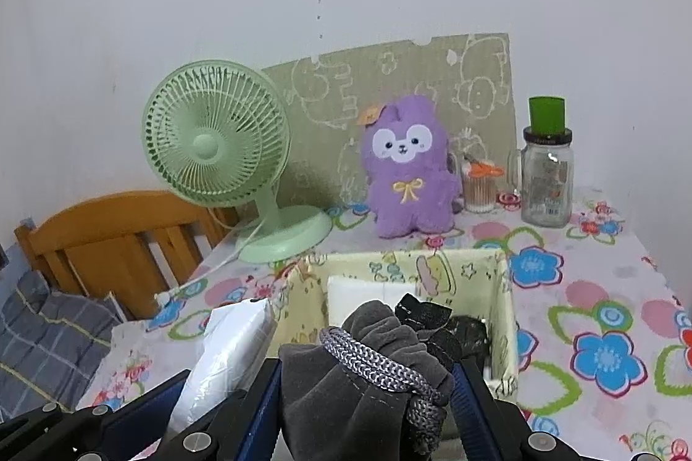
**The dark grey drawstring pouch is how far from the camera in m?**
0.094 m

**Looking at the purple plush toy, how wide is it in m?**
0.124 m

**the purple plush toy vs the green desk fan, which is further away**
the purple plush toy

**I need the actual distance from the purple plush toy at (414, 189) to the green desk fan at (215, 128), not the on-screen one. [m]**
0.290 m

